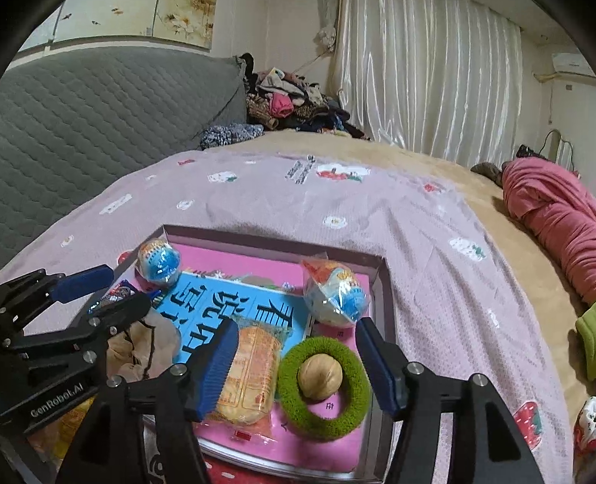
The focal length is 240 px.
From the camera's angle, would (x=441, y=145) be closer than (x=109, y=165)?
No

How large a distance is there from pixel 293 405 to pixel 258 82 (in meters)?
2.02

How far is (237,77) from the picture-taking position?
1.26m

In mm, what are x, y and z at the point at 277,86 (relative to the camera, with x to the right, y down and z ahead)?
(-156, -1190, 1503)

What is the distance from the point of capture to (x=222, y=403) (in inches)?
4.78

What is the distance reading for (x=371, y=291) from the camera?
0.797 feet

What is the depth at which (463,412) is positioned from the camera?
0.154 ft

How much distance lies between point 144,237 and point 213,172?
0.947ft

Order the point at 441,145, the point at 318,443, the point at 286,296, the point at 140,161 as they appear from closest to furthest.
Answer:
the point at 318,443 < the point at 286,296 < the point at 140,161 < the point at 441,145

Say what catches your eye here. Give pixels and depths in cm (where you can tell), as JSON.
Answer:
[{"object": "blue card", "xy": [228, 300], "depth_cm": 22.9}, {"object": "green fuzzy ring", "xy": [324, 388]}, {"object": "orange wrapped snack", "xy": [249, 373], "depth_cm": 14.1}, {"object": "grey quilted headboard", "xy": [91, 109]}, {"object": "shallow pink box", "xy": [388, 285], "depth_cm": 22.0}]

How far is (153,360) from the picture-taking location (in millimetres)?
117

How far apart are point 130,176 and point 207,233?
0.48m

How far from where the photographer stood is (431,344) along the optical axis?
18.3cm

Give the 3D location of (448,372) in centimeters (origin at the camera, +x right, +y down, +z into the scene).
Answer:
(13.7, 11.5, 15.6)

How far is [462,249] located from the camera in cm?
32.1

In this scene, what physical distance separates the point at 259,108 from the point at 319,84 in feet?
3.42

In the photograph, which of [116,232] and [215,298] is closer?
[215,298]

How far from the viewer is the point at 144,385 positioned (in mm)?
60
